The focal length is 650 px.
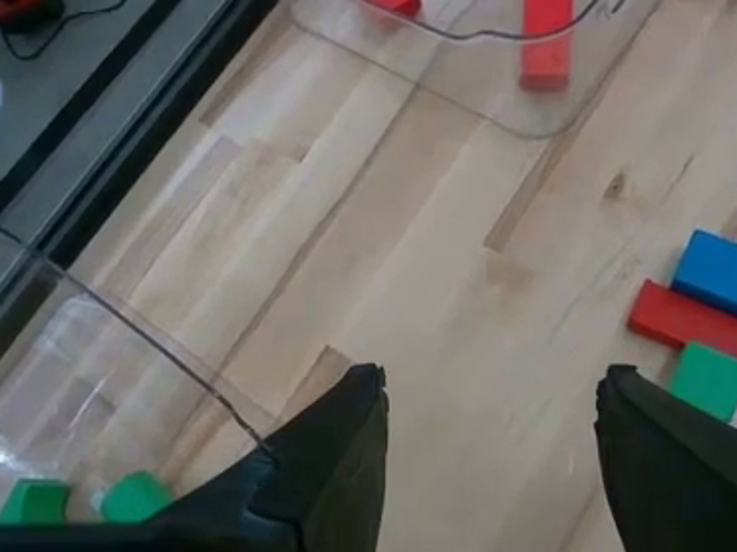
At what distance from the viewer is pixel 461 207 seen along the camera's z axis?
1.230 feet

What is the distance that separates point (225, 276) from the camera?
40.6 cm

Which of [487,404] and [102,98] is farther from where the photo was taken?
[102,98]

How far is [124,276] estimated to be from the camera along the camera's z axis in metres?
0.428

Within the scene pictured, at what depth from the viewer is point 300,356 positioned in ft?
1.226

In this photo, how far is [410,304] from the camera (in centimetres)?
36.5

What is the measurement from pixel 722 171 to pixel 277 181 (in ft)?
0.869

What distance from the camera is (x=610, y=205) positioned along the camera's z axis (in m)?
0.349

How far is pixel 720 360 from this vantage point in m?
0.280

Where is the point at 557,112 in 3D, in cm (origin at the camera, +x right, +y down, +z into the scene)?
(11.3, -9.8, 37.6)

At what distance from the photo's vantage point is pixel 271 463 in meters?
0.072

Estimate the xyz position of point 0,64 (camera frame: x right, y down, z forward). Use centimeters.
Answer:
(-97.6, -56.5, 181.9)

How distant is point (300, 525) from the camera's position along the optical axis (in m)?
0.060

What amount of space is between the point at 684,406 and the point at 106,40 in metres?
1.910

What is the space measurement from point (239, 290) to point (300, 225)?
54mm

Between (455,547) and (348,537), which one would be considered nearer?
(348,537)

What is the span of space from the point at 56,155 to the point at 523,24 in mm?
1543

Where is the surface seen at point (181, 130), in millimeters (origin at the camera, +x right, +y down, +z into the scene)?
(-126, -100, 454)

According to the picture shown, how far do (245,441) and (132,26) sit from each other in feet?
5.384

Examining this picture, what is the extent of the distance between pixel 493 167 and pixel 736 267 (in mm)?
146

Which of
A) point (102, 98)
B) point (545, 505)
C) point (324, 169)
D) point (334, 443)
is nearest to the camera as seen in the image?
point (334, 443)

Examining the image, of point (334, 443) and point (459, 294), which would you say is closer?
point (334, 443)

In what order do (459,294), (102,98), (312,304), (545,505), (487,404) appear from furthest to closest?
(102,98) → (312,304) → (459,294) → (487,404) → (545,505)
